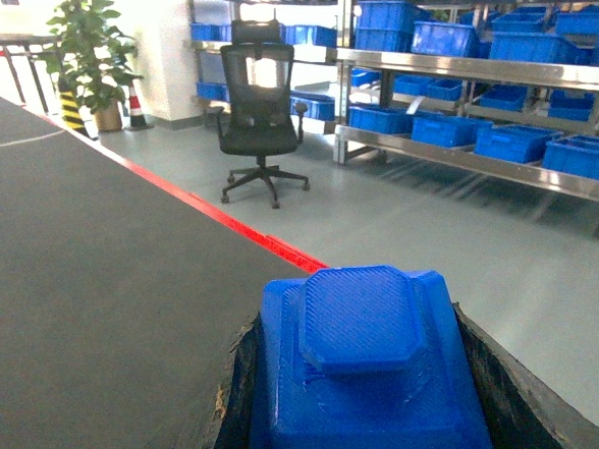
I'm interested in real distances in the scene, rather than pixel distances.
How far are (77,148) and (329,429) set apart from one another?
1.270 m

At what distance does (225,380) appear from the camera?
6.8 cm

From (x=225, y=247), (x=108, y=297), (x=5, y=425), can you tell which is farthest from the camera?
(x=225, y=247)

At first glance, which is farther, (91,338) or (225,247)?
(225,247)

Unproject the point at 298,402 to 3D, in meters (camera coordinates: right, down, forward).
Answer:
(0.000, 0.032, 0.072)

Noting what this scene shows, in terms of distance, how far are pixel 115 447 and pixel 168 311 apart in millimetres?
190

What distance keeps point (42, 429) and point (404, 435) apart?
427 mm

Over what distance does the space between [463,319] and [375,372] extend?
2.4cm

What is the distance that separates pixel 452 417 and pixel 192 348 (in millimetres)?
445

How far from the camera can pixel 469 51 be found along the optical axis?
244.2 centimetres

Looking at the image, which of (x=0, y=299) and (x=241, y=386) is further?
(x=0, y=299)

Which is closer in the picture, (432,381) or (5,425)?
(432,381)

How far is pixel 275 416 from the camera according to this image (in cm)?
7.0

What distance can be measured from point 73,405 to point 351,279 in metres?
0.427

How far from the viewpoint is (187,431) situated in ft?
0.204

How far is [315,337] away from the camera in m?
0.072

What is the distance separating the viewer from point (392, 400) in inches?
2.74

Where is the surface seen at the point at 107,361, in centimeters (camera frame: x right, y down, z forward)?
(-21.0, 15.2, 45.5)

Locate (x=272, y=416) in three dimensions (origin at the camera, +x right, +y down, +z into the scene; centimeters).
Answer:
(-0.5, 3.3, 7.0)

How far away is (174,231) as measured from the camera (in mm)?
736

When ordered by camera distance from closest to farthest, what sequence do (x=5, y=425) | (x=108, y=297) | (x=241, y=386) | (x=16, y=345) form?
(x=241, y=386) → (x=5, y=425) → (x=16, y=345) → (x=108, y=297)

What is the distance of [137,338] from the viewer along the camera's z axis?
1.598ft

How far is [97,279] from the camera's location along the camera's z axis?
602mm
